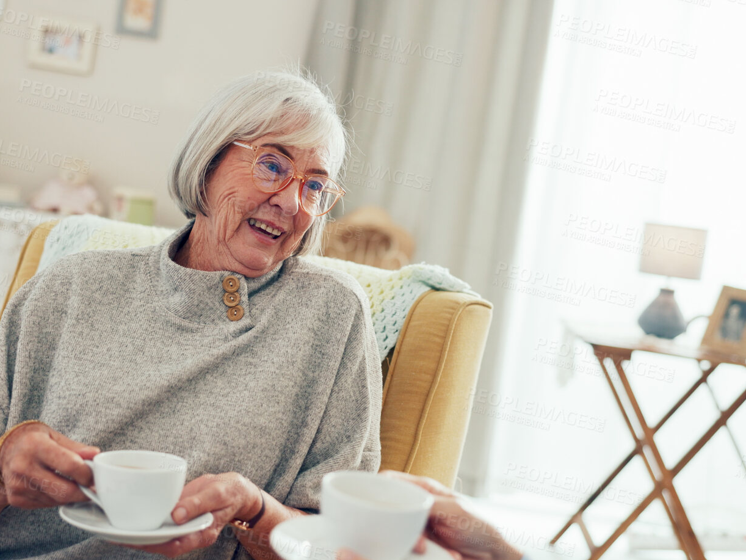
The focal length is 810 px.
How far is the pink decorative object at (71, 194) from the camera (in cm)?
312.1
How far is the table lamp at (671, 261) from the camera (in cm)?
270.5
